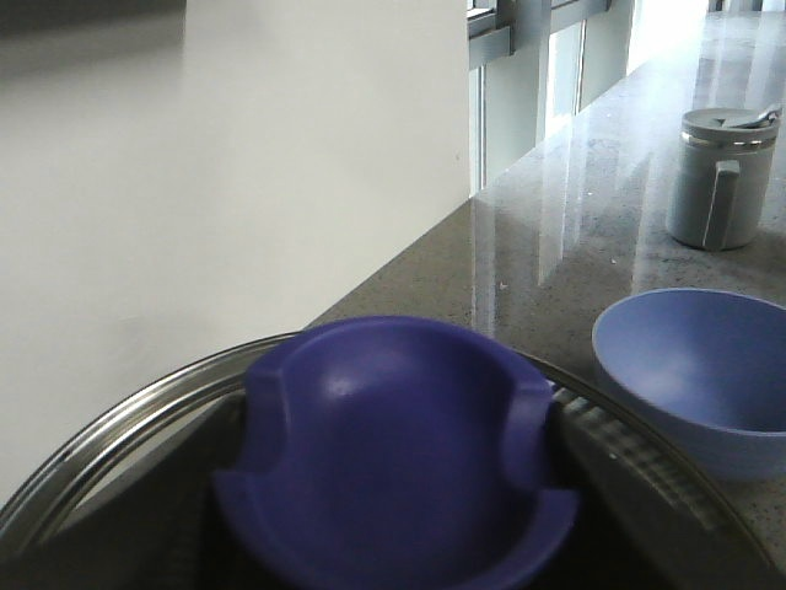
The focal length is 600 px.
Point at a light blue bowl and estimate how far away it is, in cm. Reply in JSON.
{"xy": [692, 357], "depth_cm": 43.0}
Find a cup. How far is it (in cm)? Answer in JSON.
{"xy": [725, 162], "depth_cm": 57.6}
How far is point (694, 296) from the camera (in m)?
0.42
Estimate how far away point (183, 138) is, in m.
0.40
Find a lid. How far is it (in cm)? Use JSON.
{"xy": [703, 123], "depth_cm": 60.0}
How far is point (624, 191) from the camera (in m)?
0.75
